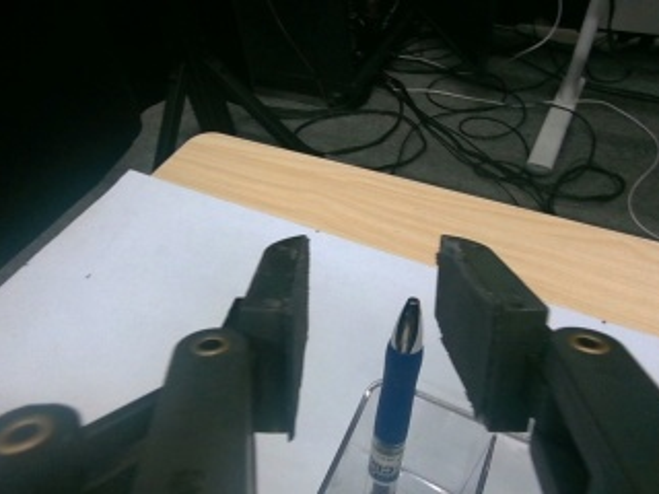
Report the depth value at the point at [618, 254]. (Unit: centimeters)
32 cm.
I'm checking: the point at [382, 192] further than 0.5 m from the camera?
No.
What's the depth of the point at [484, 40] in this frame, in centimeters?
129 cm.
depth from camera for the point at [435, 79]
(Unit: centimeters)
162 cm.
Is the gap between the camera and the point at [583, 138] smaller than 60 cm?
No.
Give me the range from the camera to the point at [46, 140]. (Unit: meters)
1.11 m.
